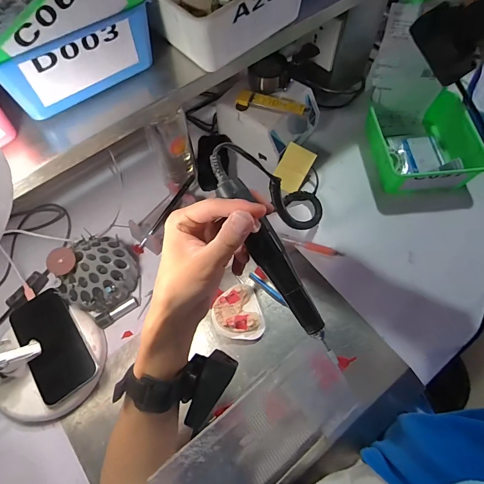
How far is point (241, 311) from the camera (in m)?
0.45
